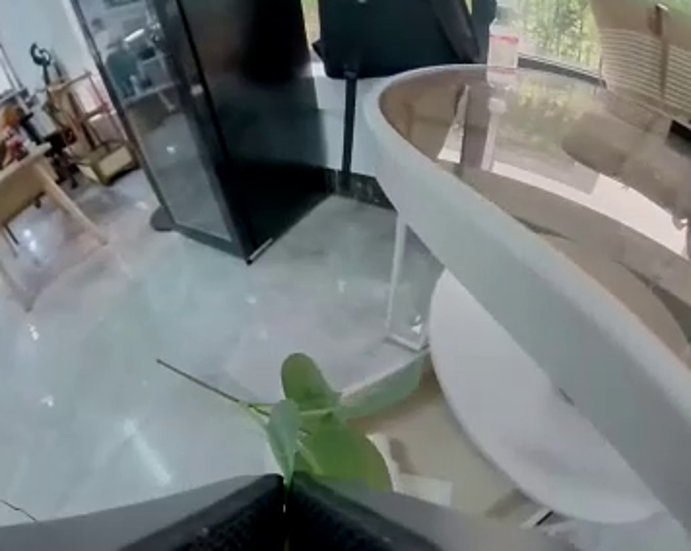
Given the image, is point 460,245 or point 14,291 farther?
point 14,291

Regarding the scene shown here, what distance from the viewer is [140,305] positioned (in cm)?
75.2

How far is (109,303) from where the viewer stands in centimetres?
77.4

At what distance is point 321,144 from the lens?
3.176 feet

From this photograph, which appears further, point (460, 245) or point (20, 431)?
point (20, 431)

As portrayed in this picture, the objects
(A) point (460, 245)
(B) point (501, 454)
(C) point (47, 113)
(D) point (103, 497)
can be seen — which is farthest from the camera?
(C) point (47, 113)

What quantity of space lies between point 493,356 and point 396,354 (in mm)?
264

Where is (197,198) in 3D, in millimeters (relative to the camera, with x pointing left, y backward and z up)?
(408, -766, 230)

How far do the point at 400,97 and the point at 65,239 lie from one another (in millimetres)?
1814

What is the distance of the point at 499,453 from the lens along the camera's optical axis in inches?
10.80

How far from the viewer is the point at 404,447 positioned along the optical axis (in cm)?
36.8

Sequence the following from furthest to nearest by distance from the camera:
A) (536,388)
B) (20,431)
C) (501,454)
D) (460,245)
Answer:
(20,431) → (536,388) → (501,454) → (460,245)

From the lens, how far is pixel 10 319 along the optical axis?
30.22 inches

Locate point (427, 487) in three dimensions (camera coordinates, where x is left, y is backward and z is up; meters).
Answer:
(-0.120, -0.326, -0.269)

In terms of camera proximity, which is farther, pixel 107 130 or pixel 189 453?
pixel 107 130

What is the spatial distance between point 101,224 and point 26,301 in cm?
57.2

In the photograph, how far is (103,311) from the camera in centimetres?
74.9

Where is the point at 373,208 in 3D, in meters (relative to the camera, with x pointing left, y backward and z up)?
(-0.096, -1.012, 0.225)

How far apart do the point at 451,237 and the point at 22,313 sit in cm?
154.8

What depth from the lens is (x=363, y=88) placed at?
75.3 centimetres

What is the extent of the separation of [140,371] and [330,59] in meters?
0.897

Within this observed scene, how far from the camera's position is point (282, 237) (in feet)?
3.039
